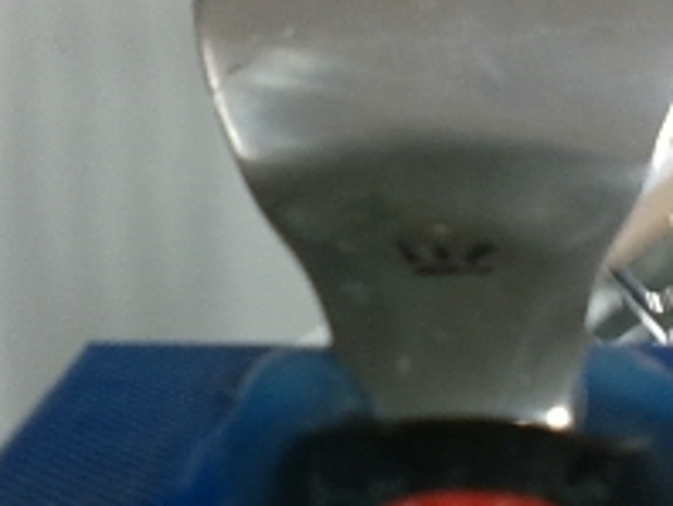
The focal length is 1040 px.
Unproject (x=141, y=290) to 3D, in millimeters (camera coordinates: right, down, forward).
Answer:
(-37, 7, 195)

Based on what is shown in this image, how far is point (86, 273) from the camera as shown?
196mm

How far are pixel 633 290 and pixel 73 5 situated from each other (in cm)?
19.7

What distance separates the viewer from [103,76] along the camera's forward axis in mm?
213

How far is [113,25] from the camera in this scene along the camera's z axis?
21.8 cm

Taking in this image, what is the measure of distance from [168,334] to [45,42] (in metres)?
0.069

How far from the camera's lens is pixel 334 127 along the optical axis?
0.289 feet

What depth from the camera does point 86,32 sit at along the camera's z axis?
21.7 cm

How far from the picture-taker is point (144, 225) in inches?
7.88

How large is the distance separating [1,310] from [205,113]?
56mm

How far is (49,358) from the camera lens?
189 mm

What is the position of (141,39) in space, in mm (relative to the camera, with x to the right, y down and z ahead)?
(-41, -45, 217)

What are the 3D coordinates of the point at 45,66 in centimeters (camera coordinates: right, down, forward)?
(-5.9, -3.8, 21.3)

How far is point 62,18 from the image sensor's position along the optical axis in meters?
0.218

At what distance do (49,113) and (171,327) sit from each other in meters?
0.052

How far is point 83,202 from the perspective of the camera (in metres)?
0.201

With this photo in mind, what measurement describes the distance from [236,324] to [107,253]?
28 millimetres
